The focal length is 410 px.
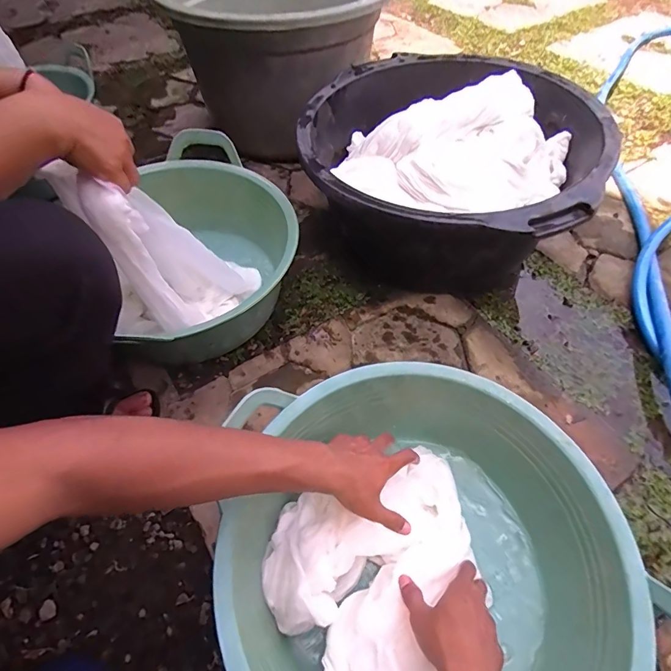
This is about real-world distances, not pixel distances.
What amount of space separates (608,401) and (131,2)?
2.012 m

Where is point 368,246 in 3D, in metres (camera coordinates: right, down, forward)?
(0.064, -0.174, 0.807)

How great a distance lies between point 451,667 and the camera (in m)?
0.321

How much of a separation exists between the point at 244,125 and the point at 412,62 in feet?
1.424

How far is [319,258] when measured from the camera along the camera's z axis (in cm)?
83.5

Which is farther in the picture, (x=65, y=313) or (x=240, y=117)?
(x=240, y=117)

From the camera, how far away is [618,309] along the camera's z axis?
2.466ft

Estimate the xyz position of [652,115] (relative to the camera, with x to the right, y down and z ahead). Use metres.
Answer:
(0.856, -0.592, 1.114)

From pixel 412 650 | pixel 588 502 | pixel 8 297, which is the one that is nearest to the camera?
pixel 8 297

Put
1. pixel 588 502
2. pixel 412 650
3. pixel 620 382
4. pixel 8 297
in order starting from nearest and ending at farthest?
pixel 8 297, pixel 412 650, pixel 588 502, pixel 620 382

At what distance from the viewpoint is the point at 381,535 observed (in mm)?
491

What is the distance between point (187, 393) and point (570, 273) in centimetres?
74.0

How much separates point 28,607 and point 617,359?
932 mm

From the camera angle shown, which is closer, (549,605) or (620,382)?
(549,605)

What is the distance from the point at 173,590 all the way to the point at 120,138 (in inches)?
21.31

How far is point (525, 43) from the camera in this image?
1374mm

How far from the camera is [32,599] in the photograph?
518 millimetres

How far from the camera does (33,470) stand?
239 millimetres

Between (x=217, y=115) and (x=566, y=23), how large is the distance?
4.306ft

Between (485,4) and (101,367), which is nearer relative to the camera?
(101,367)

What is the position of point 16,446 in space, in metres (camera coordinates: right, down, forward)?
(-0.189, 0.066, 0.244)

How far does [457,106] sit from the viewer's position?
72.6cm

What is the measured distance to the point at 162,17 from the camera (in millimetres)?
1301
